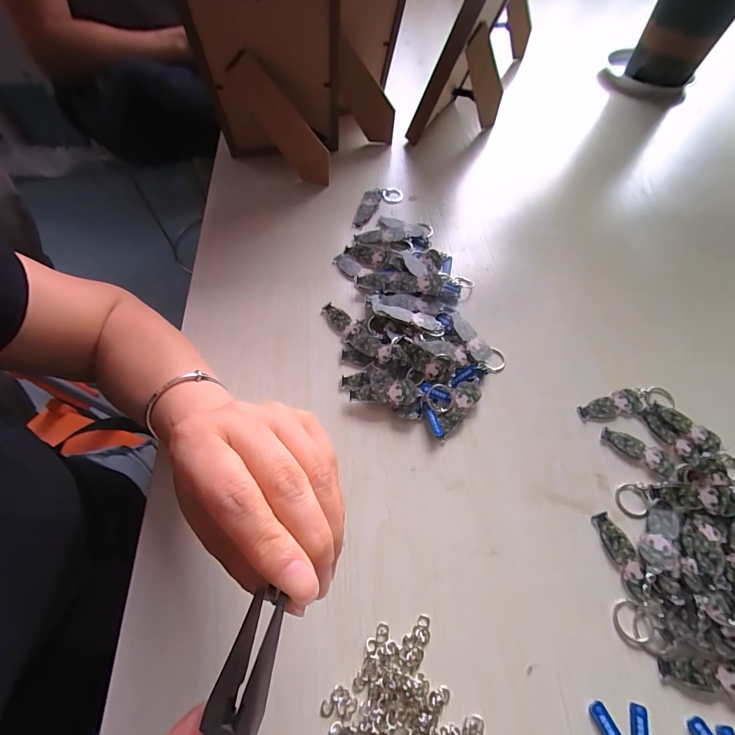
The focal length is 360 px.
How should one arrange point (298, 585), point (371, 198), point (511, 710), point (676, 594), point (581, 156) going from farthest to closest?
point (581, 156) → point (371, 198) → point (676, 594) → point (511, 710) → point (298, 585)

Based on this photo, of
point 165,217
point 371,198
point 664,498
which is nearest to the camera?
point 664,498

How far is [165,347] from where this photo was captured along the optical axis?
0.278 metres

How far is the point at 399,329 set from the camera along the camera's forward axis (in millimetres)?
346

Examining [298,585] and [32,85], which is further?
[32,85]

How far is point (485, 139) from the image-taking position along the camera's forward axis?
0.524 meters

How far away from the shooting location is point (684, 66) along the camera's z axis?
2.004 ft

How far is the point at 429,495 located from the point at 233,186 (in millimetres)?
438

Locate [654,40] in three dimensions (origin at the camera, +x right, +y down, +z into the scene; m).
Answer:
(0.471, -0.538, 0.593)

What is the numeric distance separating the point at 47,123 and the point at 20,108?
85mm

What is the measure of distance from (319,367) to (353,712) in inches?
9.64

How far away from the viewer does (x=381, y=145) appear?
20.36 inches

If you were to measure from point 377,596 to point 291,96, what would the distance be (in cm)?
48.0

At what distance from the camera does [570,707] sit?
0.226 meters

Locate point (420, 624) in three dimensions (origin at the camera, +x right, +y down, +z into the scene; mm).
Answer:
(36, 173, 243)

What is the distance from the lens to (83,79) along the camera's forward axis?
2.145 feet

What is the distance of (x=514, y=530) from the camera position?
0.274 meters

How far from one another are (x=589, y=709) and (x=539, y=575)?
7.4cm

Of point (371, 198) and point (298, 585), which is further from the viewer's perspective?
point (371, 198)

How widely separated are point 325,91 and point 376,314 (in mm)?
271

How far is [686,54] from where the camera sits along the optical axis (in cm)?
60.0

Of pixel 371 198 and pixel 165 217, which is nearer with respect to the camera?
pixel 371 198

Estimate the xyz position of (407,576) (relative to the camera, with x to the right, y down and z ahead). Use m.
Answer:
(0.028, 0.149, 0.258)
